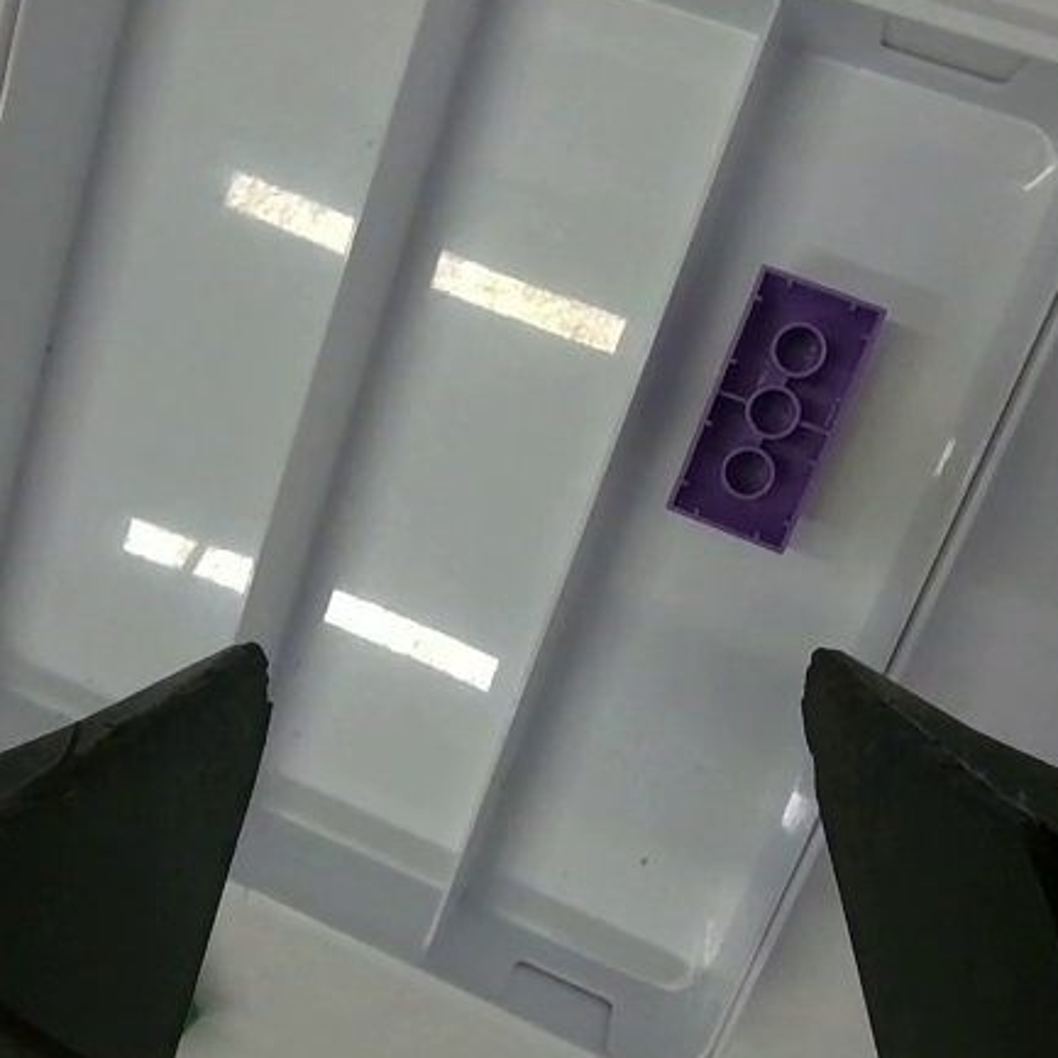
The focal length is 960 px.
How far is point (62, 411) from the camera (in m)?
0.299
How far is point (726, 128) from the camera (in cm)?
22.8
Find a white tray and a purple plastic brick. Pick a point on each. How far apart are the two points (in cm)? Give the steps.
White tray: at (360, 267), depth ≈ 26.7 cm
Purple plastic brick: at (805, 335), depth ≈ 23.8 cm
Offset in the image plane ≈ 11.9 cm
Depth offset = 26.7 − 23.8 = 2.9 cm
Total distance = √(offset in the image plane² + depth offset²) = √(11.9² + 2.9²) = 12.2 cm
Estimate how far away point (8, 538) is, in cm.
30.9
